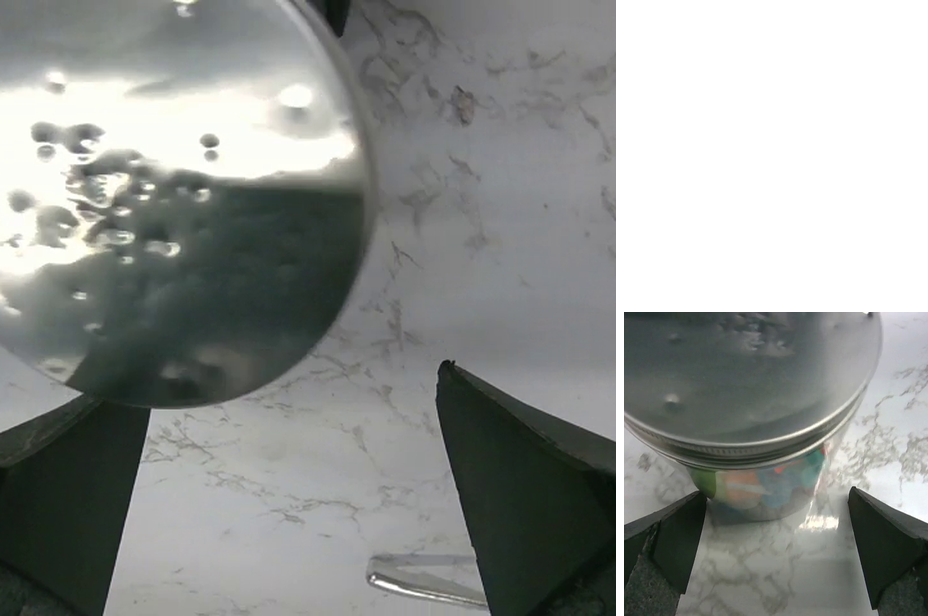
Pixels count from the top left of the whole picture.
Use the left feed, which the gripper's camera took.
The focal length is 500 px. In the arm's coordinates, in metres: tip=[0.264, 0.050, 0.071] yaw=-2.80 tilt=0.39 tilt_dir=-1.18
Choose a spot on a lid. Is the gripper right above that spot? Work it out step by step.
Lid: at (122, 193)
Going straight down, the gripper lands at: (296, 287)
Error right in the image ≈ -0.027 m
Error up in the image ≈ 0.066 m
Image right, in the arm's axes = (cos(yaw), sin(yaw)) = (cos(-2.80), sin(-2.80)) = (-0.942, -0.335)
Image up, in the arm's axes = (-sin(yaw), cos(yaw)) = (0.335, -0.942)
Move = error right × image right + error up × image up = -0.027 × (-0.942, -0.335) + 0.066 × (0.335, -0.942) = (0.048, -0.053) m
New position = tip + move = (0.264, 0.050) + (0.048, -0.053) = (0.312, -0.003) m
Length of the move = √(0.048² + (-0.053)²) = 0.072 m
Lined up (within 0.02 m)? 0.072 ≥ 0.02, so no
